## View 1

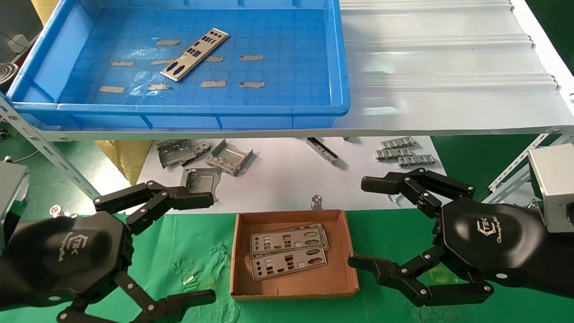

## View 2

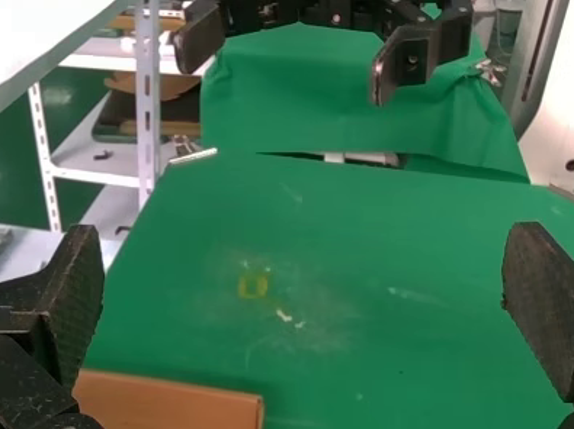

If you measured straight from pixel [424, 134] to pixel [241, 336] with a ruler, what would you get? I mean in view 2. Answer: 91.2 centimeters
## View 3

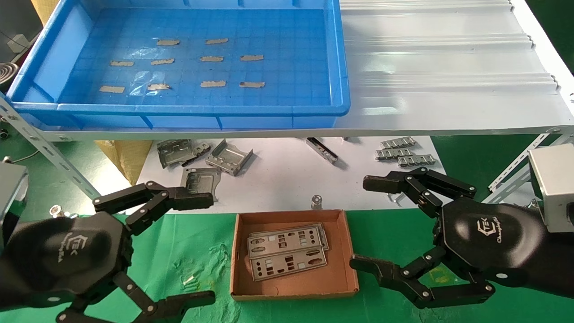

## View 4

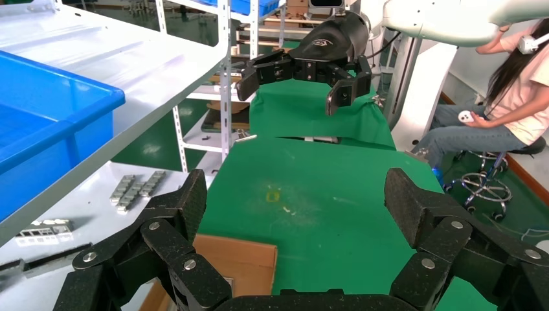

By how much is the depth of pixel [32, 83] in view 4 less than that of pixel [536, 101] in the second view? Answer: 157.4 centimeters
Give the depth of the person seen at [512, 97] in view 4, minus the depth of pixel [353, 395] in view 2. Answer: 94.6 centimeters
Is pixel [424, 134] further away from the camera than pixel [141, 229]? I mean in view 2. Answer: yes
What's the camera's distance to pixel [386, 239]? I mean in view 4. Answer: 59.4 centimeters
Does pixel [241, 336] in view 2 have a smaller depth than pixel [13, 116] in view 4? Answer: no
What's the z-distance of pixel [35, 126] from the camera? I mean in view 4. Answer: 35.1 centimeters
